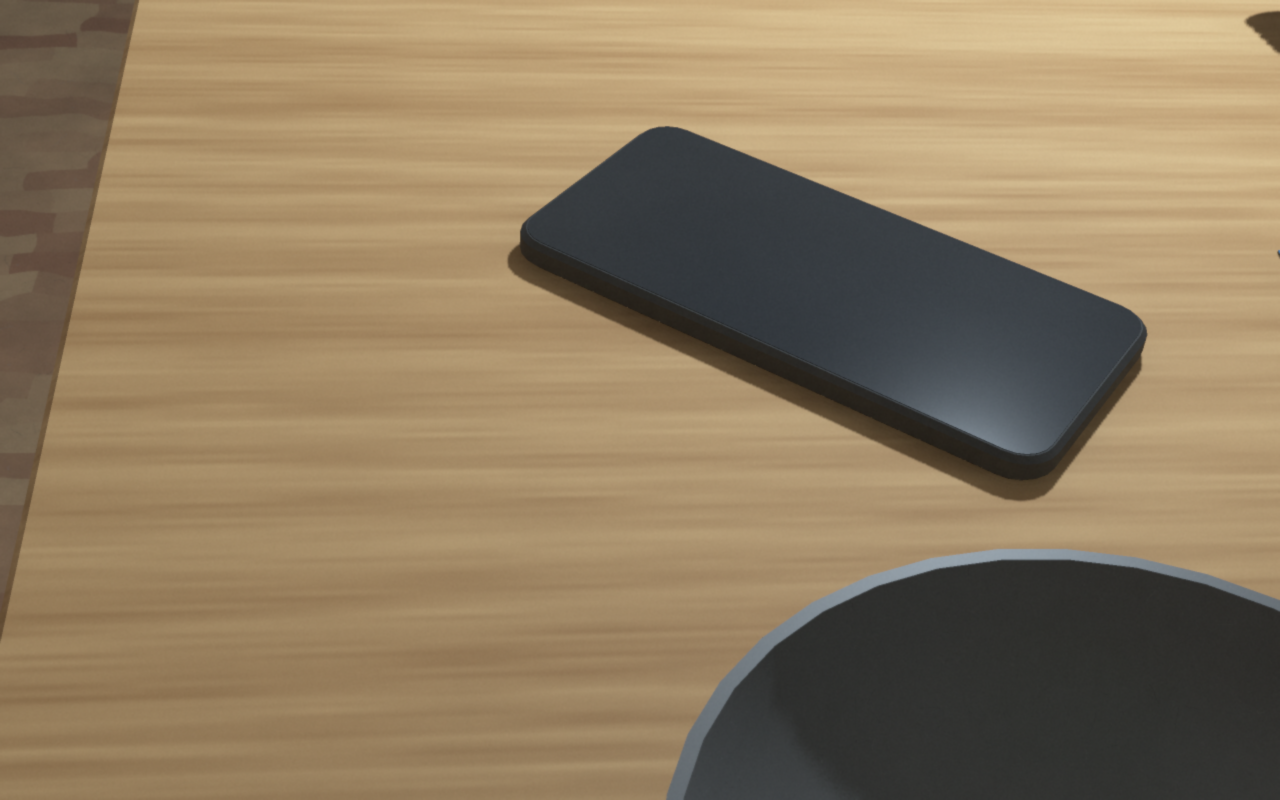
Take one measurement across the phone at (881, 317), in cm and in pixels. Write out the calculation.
Actual span ≈ 15.9 cm
Edge pixels: (565, 190), (1100, 406)
Span in pixels = √((1100 − 565)² + (406 − 190)²) = 577 px
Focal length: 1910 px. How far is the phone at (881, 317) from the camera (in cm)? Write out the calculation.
Depth = focal length × actual span ÷ span in pixels = 1910 × 15.9 ÷ 577 = 52.6 cm
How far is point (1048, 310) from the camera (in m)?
0.506
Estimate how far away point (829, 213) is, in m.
0.535
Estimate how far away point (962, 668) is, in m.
0.384
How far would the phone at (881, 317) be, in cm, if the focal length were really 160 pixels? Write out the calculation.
Depth = focal length × actual span ÷ span in pixels = 160 × 15.9 ÷ 577 = 4.4 cm
